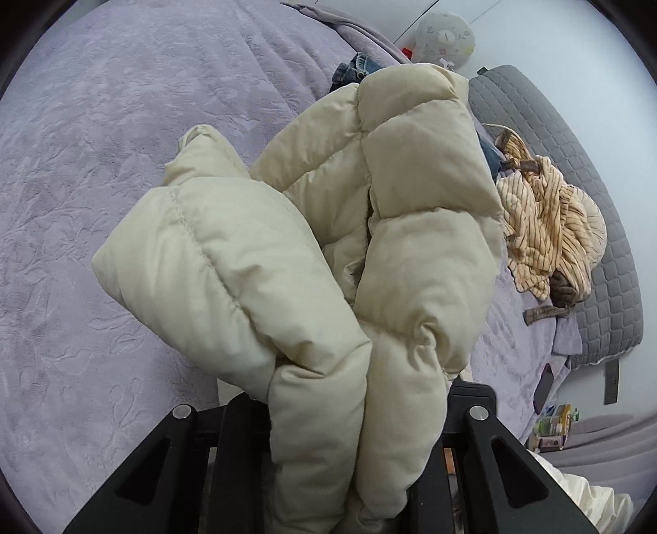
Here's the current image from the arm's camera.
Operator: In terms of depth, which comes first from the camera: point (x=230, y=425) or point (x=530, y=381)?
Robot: point (x=230, y=425)
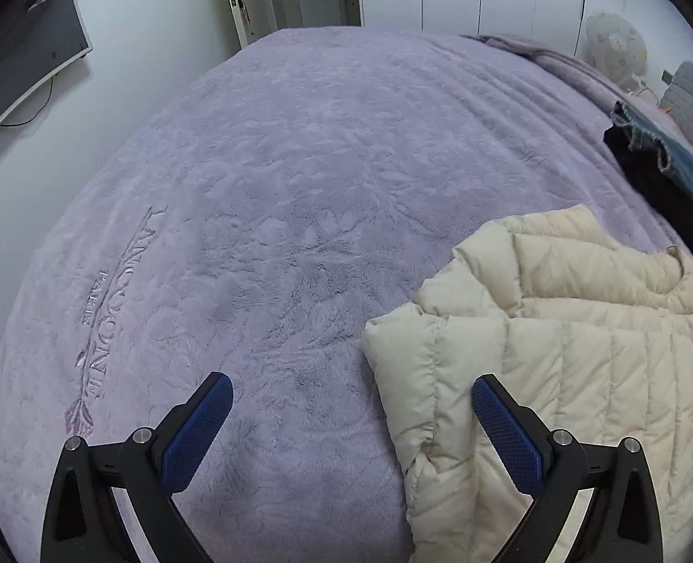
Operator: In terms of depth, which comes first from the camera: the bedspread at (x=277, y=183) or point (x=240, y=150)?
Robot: the bedspread at (x=277, y=183)
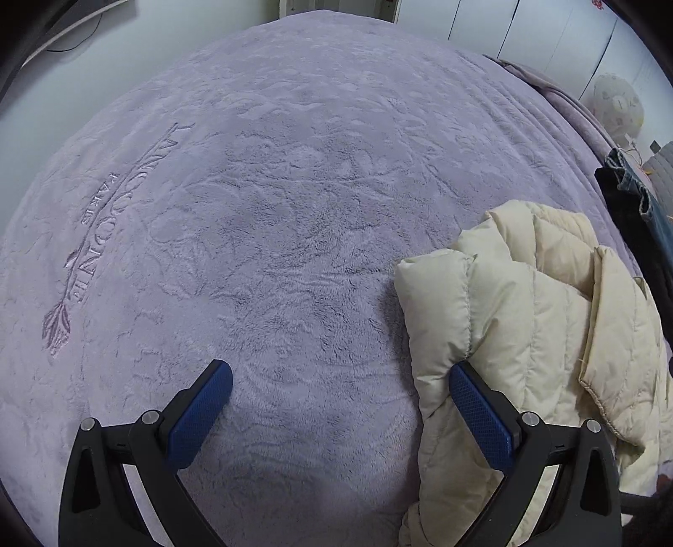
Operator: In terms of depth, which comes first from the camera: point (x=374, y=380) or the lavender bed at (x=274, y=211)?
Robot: point (x=374, y=380)
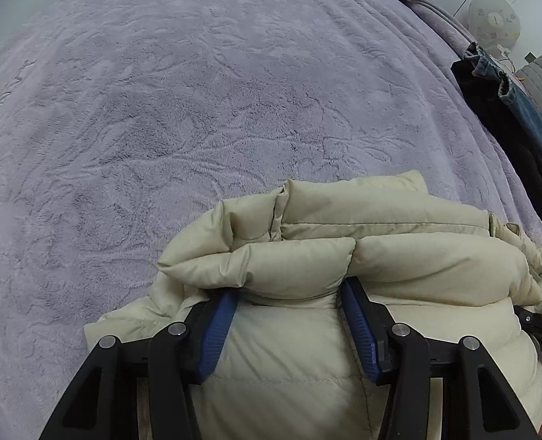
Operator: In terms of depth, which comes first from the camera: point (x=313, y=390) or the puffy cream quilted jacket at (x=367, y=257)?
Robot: point (x=313, y=390)
